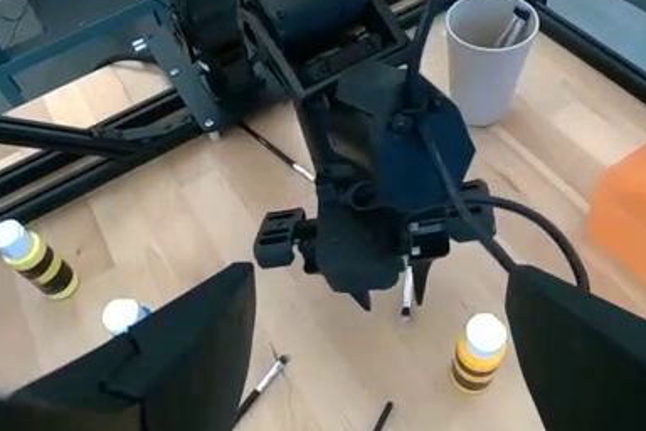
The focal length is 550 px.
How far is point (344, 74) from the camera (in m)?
0.323
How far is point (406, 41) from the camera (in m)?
0.335
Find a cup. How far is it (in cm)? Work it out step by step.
Location: (485, 64)
Edges: (448, 58), (525, 58)
Apparent size = 525 - 448 = 77 px
Real size ≈ 7.2 cm
Distance = focal length · real size / apparent size = 550 · 7.2 / 77 = 51.4 cm
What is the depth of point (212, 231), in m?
0.559
